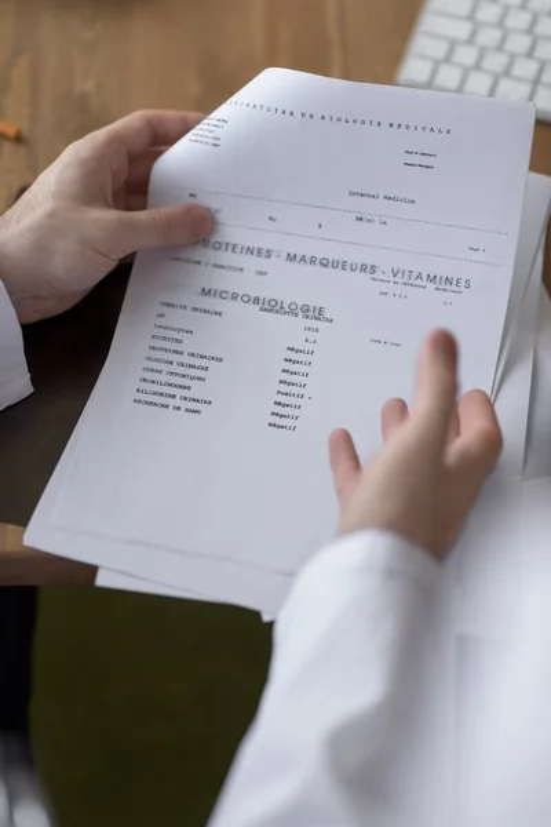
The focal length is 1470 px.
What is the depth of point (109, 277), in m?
0.780
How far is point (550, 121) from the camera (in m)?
0.823
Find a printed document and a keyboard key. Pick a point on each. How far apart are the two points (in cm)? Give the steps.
Printed document: pixel (291, 313), depth: about 73.6 cm
Keyboard key: pixel (446, 26), depth: about 85.8 cm
Gap in the image plane: about 19.8 cm
Depth gap = 85.8 - 73.6 = 12.2 cm
Total distance = sqrt(gap in the image plane^2 + depth gap^2) = sqrt(19.8^2 + 12.2^2) = 23.3 cm
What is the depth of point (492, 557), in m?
0.674
